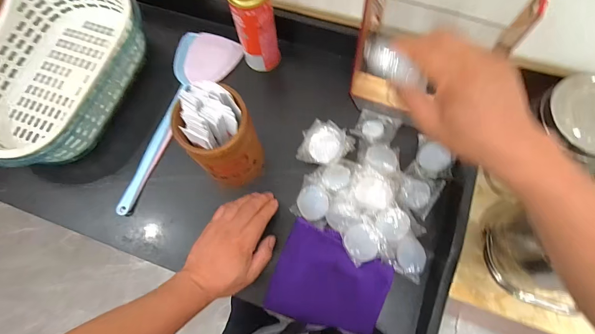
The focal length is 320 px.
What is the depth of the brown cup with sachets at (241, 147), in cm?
47.1
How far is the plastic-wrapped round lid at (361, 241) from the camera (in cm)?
47.4
